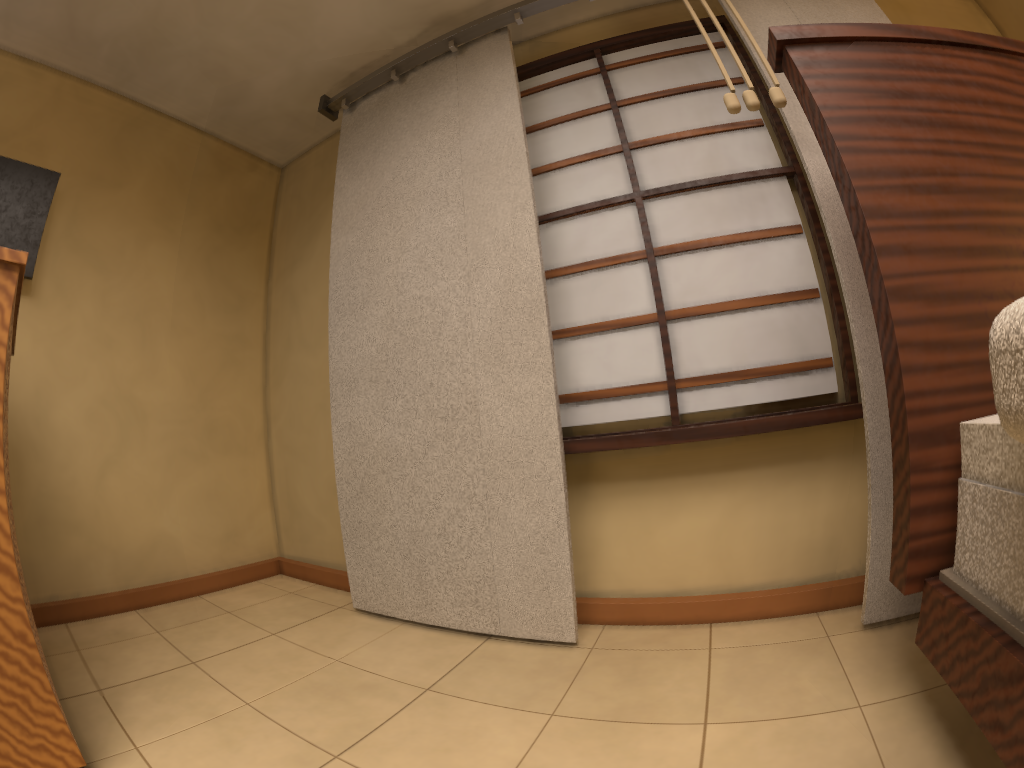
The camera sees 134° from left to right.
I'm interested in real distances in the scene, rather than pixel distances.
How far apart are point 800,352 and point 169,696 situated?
248.0 centimetres

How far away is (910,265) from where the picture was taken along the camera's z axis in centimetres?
62.6

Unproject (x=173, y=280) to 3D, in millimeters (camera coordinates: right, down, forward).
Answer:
(-2044, -625, 2033)

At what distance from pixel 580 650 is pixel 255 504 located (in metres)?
2.199

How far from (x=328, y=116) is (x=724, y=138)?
2.171m

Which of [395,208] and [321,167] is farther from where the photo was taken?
[321,167]

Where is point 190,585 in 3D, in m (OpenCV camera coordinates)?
(-1.776, 1.113, 1.772)

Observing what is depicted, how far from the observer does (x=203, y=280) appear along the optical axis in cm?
223.8

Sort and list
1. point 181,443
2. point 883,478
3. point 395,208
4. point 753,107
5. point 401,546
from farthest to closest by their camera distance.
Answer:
point 181,443 → point 395,208 → point 401,546 → point 753,107 → point 883,478

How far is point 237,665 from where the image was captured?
3.789 ft

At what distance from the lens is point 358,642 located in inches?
58.08

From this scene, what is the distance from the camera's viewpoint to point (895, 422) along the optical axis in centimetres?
68.1

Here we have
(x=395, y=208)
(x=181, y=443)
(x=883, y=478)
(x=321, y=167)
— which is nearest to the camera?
(x=883, y=478)

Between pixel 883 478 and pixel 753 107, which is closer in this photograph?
pixel 883 478

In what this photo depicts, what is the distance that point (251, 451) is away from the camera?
2.470 metres

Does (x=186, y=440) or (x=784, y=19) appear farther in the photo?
(x=186, y=440)

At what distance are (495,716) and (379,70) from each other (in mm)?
2904

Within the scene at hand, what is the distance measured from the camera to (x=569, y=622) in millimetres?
1389

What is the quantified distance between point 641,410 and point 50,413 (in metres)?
2.771

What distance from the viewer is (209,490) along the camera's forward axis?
213.2cm

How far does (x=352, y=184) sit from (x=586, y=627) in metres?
2.347

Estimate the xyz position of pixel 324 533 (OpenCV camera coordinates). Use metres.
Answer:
(-1.112, 0.887, 2.324)

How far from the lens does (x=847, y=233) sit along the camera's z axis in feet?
3.535
